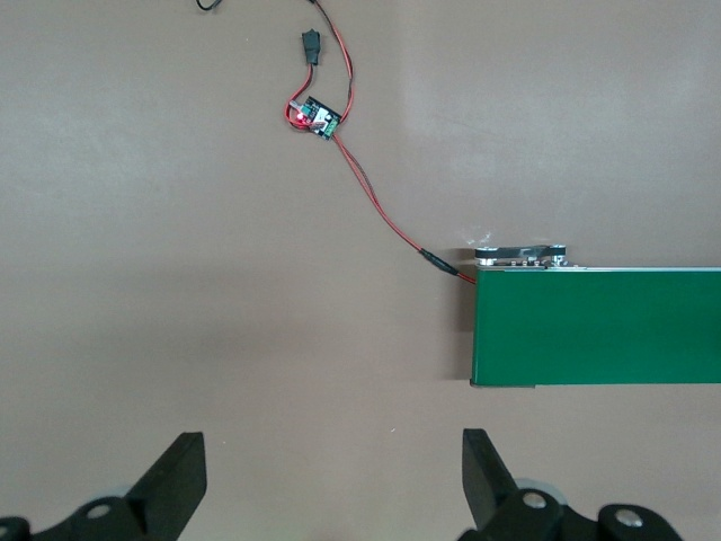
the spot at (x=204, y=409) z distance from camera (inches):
25.0
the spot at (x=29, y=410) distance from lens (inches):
24.9
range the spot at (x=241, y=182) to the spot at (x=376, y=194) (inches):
7.1
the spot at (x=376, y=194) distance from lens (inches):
22.9
